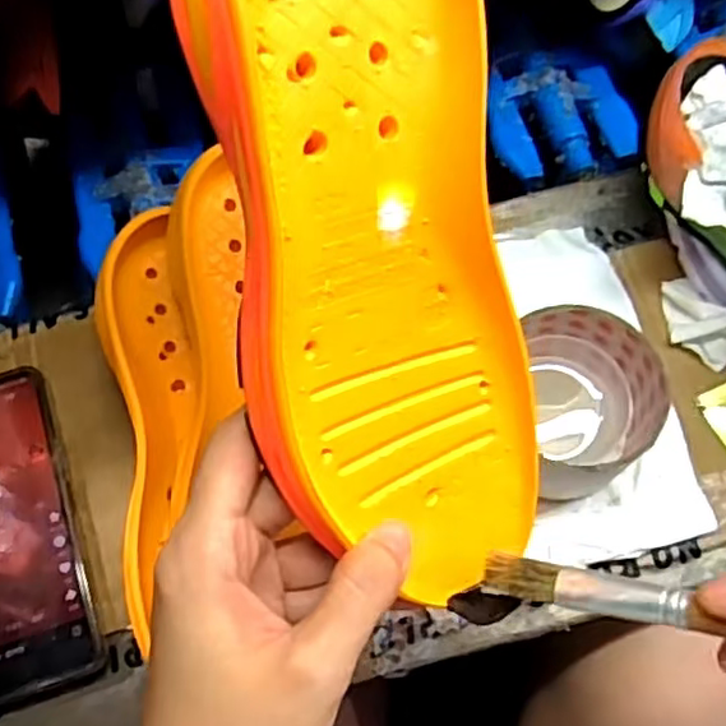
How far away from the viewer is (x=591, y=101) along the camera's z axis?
534mm

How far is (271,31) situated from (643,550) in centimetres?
30.4

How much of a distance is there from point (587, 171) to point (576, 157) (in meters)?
0.012

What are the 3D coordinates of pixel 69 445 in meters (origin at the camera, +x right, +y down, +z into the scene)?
(-0.162, 0.046, 0.407)

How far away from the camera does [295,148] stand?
0.680 ft

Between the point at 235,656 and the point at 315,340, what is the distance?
92 millimetres

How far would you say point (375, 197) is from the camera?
224 mm

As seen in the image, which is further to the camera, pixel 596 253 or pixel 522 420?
pixel 596 253

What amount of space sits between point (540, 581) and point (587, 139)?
34.9 centimetres

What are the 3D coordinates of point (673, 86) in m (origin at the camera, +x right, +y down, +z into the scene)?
(0.154, -0.139, 0.400)

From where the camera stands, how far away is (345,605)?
0.214 m

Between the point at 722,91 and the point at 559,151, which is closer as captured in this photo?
the point at 722,91

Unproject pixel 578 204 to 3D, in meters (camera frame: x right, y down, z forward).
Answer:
(0.127, -0.094, 0.469)

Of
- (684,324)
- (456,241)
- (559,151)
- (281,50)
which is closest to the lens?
(281,50)

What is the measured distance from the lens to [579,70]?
546 mm

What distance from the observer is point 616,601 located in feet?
0.787

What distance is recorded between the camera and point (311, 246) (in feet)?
0.711

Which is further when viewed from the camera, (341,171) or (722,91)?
(722,91)

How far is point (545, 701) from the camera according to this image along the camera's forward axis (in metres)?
0.476

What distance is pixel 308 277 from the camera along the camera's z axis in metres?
0.219

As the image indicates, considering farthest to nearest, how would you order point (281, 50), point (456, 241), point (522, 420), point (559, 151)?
point (559, 151)
point (522, 420)
point (456, 241)
point (281, 50)

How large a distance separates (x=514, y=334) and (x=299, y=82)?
0.342ft
